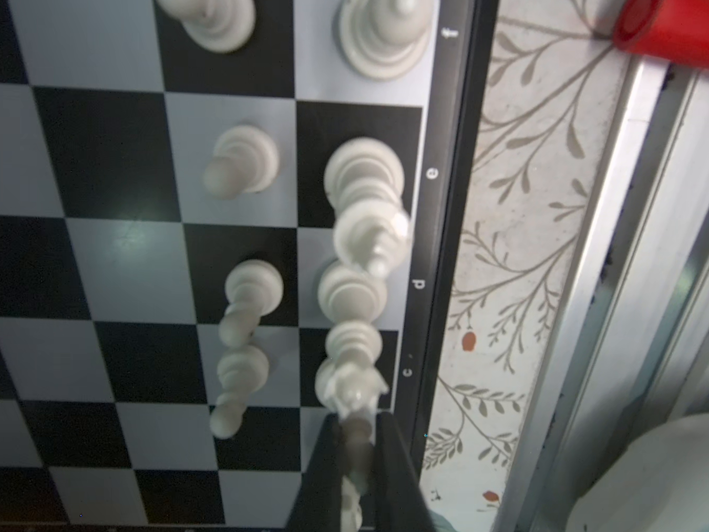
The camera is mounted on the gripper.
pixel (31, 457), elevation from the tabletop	1.7cm.
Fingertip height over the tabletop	4.2cm.
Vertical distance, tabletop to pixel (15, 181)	1.7cm.
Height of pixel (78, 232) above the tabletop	1.7cm.
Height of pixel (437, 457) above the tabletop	0.0cm.
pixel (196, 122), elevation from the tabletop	1.7cm.
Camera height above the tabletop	10.9cm.
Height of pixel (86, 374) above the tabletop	1.7cm.
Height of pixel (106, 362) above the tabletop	1.7cm.
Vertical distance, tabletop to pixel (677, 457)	2.1cm.
